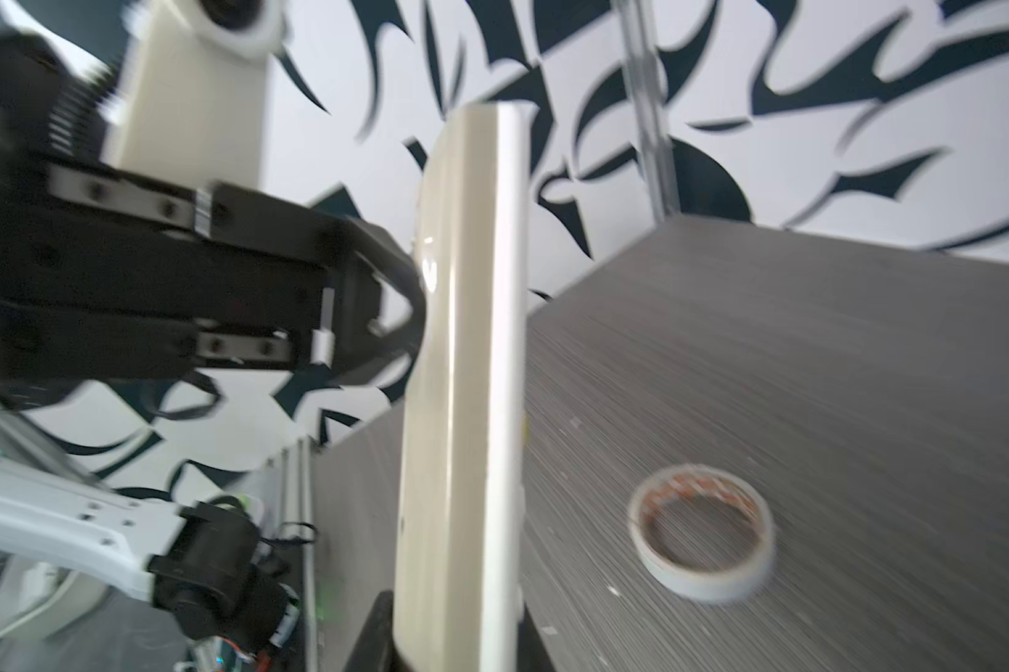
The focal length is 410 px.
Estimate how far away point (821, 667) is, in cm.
24.0
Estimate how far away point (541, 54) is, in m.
0.600
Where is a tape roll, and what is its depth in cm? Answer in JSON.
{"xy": [688, 481], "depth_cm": 33.8}
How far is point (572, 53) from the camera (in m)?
0.611
